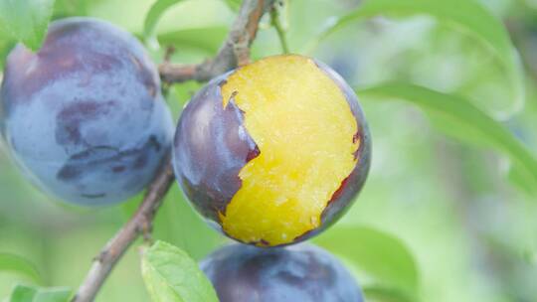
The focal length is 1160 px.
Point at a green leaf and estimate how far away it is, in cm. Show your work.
Position in the image: (375, 255)
Edges: (327, 231), (418, 278)
Size in pixels = sqrt((418 - 327)^2 + (278 - 231)^2) = 102 px
Physical size: about 3.7 cm
Distance = focal length * physical size / size in pixels = 1160 * 3.7 / 102 = 42.1 cm
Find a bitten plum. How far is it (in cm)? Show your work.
Position in the image: (272, 150)
Edges: (185, 192), (360, 108)
Size in pixels = sqrt((360 - 185)^2 + (192 - 108)^2) = 194 px
Physical size: about 4.8 cm
Distance = focal length * physical size / size in pixels = 1160 * 4.8 / 194 = 28.7 cm
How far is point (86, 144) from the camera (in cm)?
32.2
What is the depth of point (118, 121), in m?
0.32
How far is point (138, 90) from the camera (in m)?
0.33
